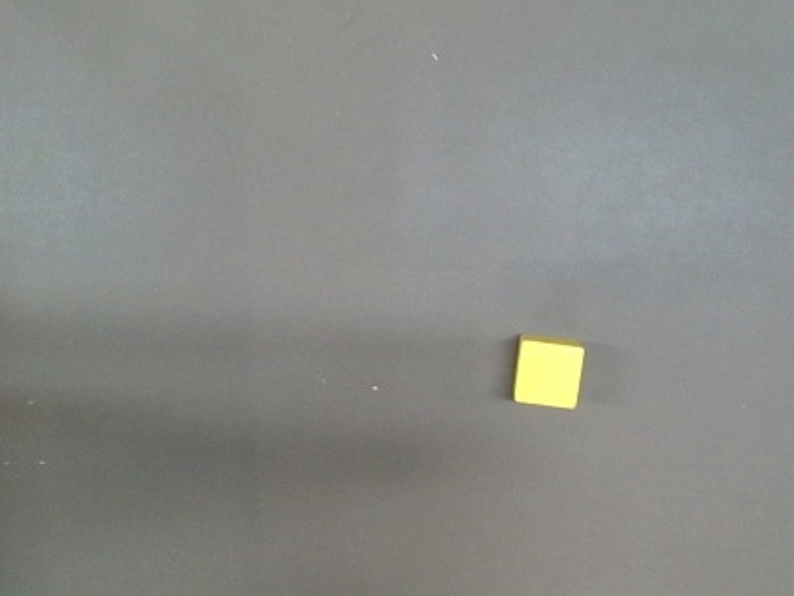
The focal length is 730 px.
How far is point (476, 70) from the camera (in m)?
0.581
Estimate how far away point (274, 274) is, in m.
0.618
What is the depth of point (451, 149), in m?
0.593
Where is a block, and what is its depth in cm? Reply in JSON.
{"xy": [551, 372], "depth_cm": 57.5}
